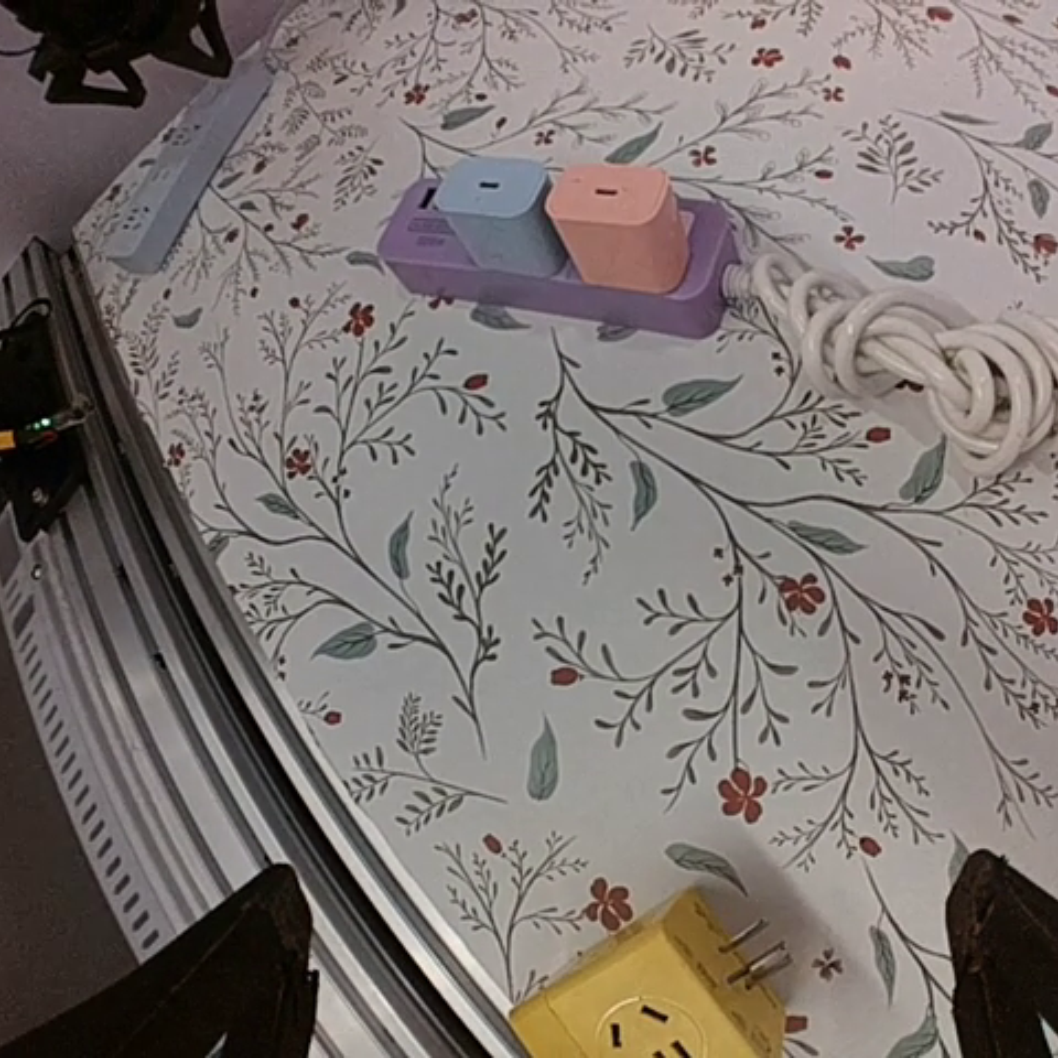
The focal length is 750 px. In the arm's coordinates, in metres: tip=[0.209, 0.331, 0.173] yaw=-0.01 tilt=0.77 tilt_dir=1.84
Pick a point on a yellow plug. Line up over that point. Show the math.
Yellow plug: pixel (668, 990)
Spot straight below the gripper: (748, 812)
Error right in the image ≈ -0.018 m
Error up in the image ≈ -0.046 m
Image right, in the arm's axes = (cos(yaw), sin(yaw)) = (cos(-0.01), sin(-0.01)) = (1.000, -0.010)
Image up, in the arm's axes = (-sin(yaw), cos(yaw)) = (0.010, 1.000)
Move = error right · image right + error up · image up = -0.018 · (1.000, -0.010) + (-0.046) · (0.010, 1.000) = (-0.018, -0.046) m
Target = tip + move = (0.209, 0.331) + (-0.018, -0.046) = (0.191, 0.285) m
Distance to move = √((-0.018)² + (-0.046)²) = 0.049 m
Already lined up (within 0.02 m)? 0.049 ≥ 0.02, so no
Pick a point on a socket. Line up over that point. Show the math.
Socket: pixel (419, 247)
Spot straight below the gripper: (748, 812)
Error right in the image ≈ -0.125 m
Error up in the image ≈ 0.236 m
Image right, in the arm's axes = (cos(yaw), sin(yaw)) = (cos(-0.01), sin(-0.01)) = (1.000, -0.010)
Image up, in the arm's axes = (-sin(yaw), cos(yaw)) = (0.010, 1.000)
Move = error right · image right + error up · image up = -0.125 · (1.000, -0.010) + 0.236 · (0.010, 1.000) = (-0.123, 0.237) m
Target = tip + move = (0.209, 0.331) + (-0.123, 0.237) = (0.086, 0.568) m
Distance to move = √((-0.123)² + 0.237²) = 0.267 m
Already lined up (within 0.02 m)? 0.267 ≥ 0.02, so no
